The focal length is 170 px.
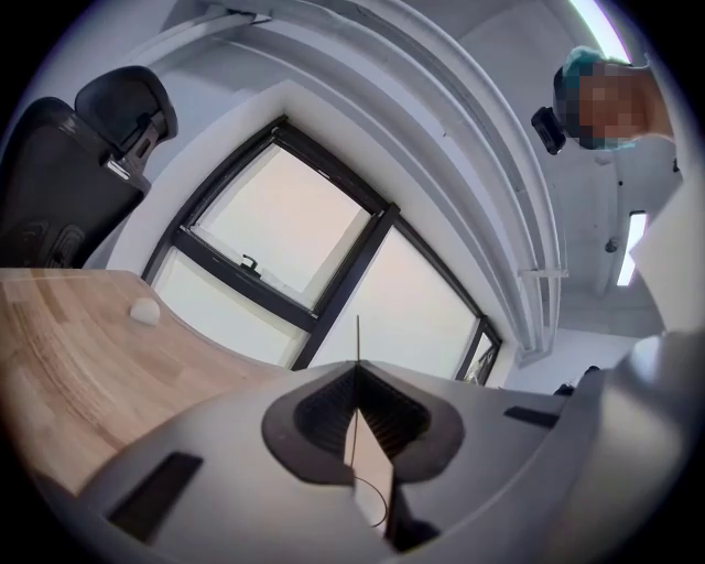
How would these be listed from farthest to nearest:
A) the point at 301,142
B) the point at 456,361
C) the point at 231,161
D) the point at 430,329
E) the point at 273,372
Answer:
the point at 456,361, the point at 430,329, the point at 301,142, the point at 231,161, the point at 273,372

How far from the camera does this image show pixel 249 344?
2.403ft

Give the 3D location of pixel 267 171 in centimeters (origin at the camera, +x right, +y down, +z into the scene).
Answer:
(-47.3, -61.2, 74.9)

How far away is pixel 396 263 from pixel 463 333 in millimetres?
1151

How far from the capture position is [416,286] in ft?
3.960

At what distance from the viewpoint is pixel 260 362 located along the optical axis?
0.446m

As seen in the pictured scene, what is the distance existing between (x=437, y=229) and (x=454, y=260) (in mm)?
336

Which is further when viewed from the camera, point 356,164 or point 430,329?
point 430,329

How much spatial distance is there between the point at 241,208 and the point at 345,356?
1018mm

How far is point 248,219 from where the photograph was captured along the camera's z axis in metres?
0.730

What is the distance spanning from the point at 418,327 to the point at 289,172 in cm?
136.9

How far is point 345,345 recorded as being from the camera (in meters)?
0.978

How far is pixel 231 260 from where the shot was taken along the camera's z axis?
0.687m

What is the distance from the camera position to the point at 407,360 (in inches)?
46.98

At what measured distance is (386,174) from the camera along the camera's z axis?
81.5 centimetres

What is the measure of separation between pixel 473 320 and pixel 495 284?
0.575 meters

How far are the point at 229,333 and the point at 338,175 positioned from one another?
1.024m

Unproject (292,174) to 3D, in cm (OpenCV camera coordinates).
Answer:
(-34.3, -61.0, 80.7)

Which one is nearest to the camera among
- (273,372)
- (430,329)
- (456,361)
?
(273,372)

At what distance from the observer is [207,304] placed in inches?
25.35

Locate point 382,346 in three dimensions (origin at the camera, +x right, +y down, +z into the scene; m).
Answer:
(0.201, 0.439, 1.091)

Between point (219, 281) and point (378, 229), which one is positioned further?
point (378, 229)
